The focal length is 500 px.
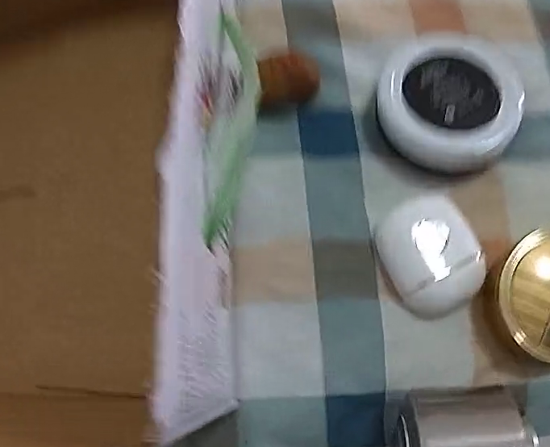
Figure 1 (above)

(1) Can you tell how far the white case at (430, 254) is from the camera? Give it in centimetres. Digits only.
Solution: 23.1
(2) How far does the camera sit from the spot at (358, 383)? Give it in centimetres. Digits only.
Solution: 23.4
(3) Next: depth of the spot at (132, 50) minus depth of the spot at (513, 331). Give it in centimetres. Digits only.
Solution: 8.9
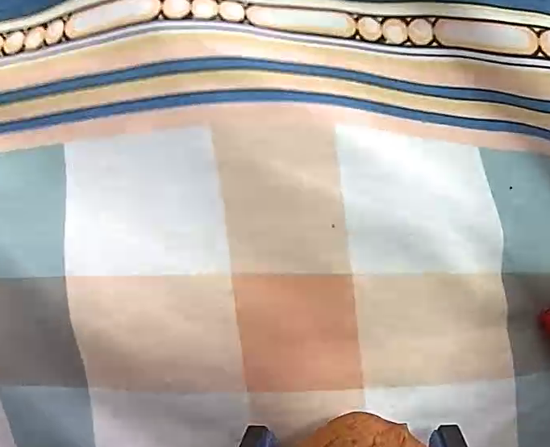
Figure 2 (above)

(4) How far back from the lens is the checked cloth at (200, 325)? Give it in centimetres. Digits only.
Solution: 12.4
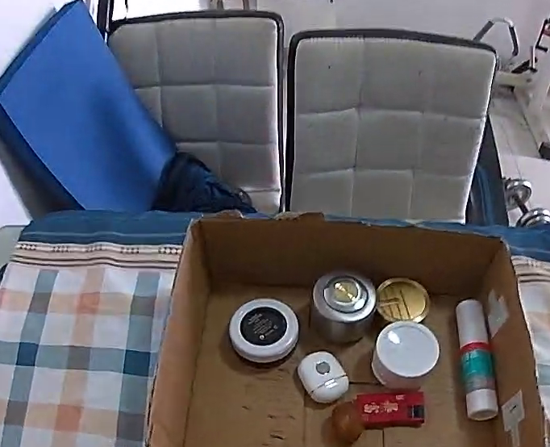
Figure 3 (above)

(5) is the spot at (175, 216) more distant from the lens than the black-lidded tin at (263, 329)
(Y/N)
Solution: Y.
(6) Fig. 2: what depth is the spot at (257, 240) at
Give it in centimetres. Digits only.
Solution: 12.7
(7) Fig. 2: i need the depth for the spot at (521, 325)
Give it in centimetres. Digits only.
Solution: 12.4
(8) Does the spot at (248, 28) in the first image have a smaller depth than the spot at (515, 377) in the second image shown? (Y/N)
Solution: N.
